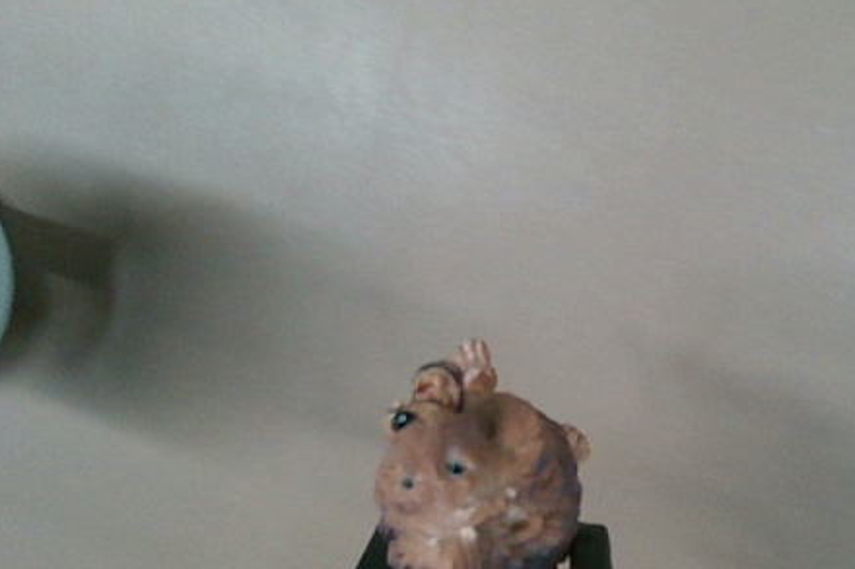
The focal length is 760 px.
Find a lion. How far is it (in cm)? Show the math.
Pixel: (477, 509)
Edges: (380, 526), (559, 562)
Size in pixels = √((559 − 380)² + (562 − 526)²) = 183 px
True size ≈ 3.0 cm
Distance from the camera = focal length × true size / size in pixels = 760 × 3.0 / 183 = 12.5 cm
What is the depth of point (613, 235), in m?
0.304
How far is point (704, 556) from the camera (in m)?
0.316
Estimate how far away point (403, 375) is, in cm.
32.8
